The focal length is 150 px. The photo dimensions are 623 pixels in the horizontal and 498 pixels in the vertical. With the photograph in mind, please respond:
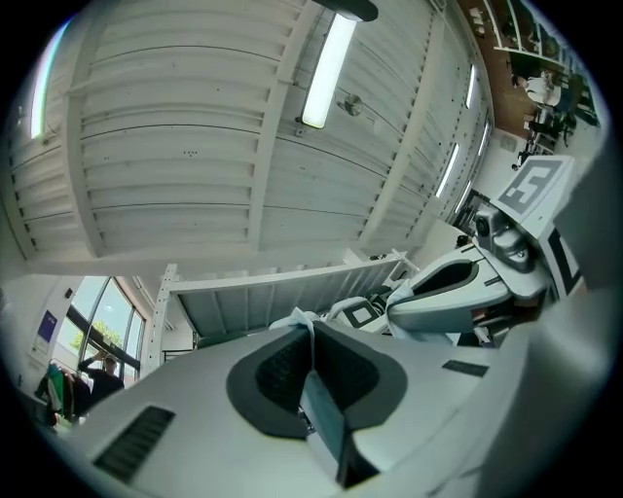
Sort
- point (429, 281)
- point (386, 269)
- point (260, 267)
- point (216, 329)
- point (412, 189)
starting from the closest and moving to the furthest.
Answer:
point (429, 281)
point (216, 329)
point (386, 269)
point (260, 267)
point (412, 189)

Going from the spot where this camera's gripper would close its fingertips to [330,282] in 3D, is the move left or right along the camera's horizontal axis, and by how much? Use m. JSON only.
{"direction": "right", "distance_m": 0.137}

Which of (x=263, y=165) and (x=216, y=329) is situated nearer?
(x=216, y=329)

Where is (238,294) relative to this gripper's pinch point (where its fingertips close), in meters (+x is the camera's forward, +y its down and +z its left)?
(0.608, 0.203, 0.387)

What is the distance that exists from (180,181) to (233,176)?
49.8 cm

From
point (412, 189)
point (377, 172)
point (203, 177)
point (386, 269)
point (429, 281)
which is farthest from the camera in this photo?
point (412, 189)

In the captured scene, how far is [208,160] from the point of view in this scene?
1.039 meters

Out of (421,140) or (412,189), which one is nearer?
(421,140)

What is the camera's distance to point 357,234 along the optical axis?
2.591 m

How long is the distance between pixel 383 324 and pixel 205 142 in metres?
1.827

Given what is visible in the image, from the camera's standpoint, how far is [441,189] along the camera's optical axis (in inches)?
89.99

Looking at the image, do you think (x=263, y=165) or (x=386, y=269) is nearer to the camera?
(x=263, y=165)

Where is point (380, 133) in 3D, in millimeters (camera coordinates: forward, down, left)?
(1554, -1487, -920)

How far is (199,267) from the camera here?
1.308m

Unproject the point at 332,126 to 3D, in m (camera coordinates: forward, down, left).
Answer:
(1.305, -1.272, -0.235)

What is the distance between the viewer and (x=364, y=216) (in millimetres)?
2379

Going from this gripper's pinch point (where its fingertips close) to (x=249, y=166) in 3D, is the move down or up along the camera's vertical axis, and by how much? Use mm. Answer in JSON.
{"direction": "up", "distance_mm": 811}

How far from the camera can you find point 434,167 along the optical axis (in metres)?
2.461

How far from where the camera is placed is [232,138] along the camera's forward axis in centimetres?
102.1

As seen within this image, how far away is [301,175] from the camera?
152.0 centimetres

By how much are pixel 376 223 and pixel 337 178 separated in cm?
110.3

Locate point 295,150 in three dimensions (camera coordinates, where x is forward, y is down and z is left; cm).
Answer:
(132.3, -96.7, 14.9)

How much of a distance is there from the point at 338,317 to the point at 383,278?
1.015 meters

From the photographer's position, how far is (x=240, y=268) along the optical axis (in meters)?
1.569

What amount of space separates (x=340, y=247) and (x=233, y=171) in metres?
1.751

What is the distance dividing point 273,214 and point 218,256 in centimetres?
75.8

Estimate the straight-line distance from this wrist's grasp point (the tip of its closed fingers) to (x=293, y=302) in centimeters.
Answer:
96.9
